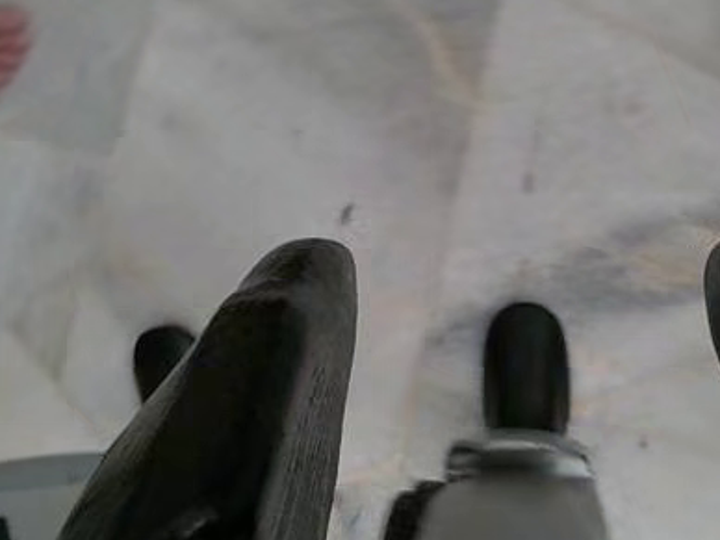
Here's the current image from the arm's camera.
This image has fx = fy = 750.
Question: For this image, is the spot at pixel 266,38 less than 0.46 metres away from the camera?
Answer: No.

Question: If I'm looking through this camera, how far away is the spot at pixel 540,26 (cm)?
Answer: 62.4

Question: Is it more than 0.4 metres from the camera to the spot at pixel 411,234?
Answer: Yes.

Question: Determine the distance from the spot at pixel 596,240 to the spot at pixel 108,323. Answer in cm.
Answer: 45.1

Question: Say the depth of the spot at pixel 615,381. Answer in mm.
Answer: 615

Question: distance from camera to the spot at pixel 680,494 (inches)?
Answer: 23.7

